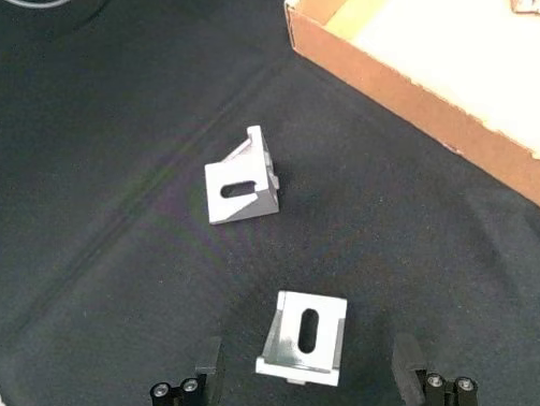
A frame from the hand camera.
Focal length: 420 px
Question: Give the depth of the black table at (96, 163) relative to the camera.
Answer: 26.8 cm

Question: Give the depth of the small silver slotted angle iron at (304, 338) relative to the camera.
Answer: 21.3 cm

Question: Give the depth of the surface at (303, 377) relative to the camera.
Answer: 17.2 cm

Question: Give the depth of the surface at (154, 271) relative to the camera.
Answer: 24.0 cm

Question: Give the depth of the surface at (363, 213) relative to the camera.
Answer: 23.3 cm

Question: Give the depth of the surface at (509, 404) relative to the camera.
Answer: 19.4 cm

